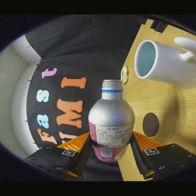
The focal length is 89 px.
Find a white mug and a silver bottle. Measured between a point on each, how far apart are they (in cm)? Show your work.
White mug: at (171, 66), depth ≈ 7.9 cm
Silver bottle: at (111, 119), depth ≈ 9.8 cm
Difference across the image ≈ 10.2 cm
Depth difference = 9.8 - 7.9 = 1.9 cm
Total distance = √(difference across the image² + depth difference²) = √(10.2² + 1.9²) = 10.4 cm
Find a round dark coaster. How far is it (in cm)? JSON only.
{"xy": [150, 124], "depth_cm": 24.0}
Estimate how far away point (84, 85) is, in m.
0.914
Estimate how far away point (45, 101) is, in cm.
89.0
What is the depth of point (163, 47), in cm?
6.8
